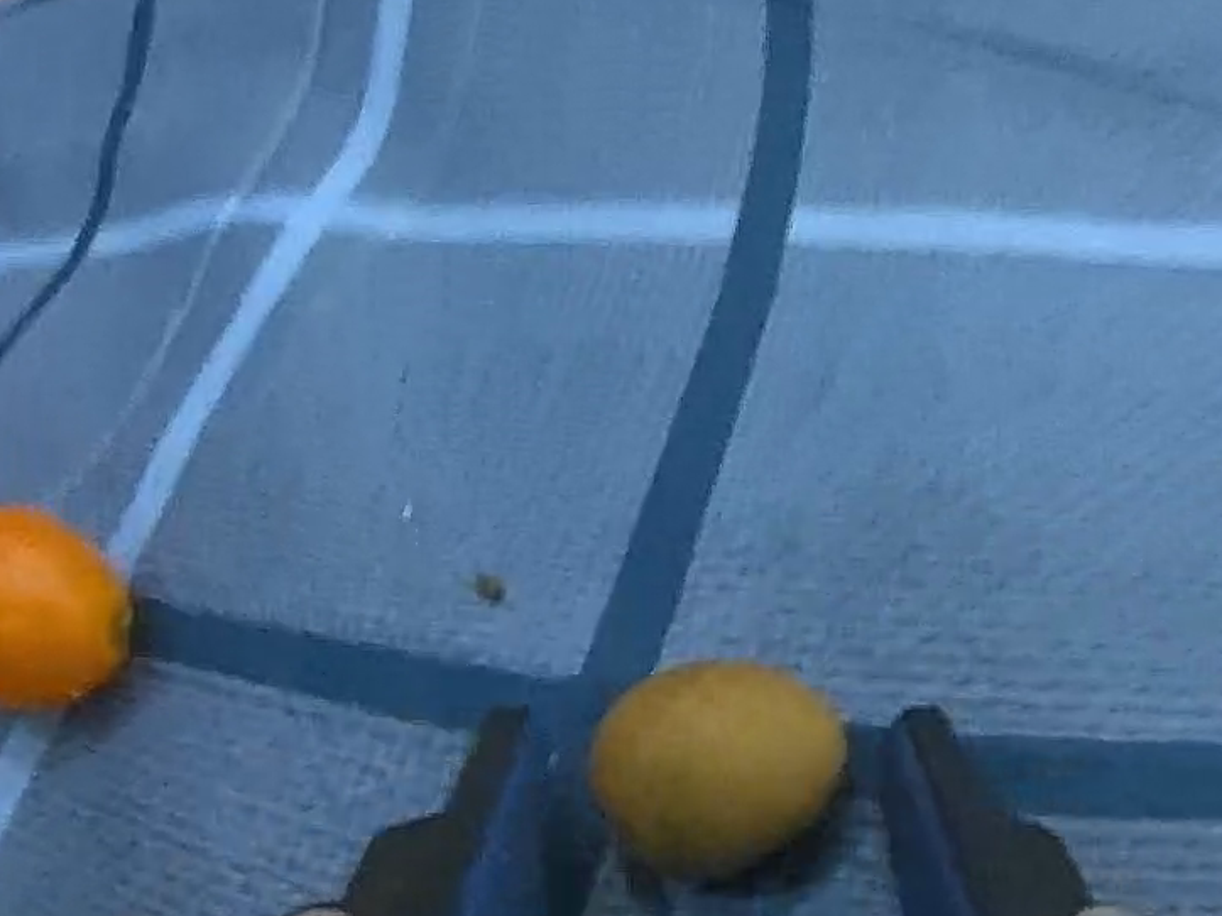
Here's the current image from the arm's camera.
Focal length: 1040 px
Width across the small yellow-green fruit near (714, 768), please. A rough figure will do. 0.03 meters.
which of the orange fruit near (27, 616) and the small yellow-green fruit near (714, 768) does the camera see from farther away The orange fruit.
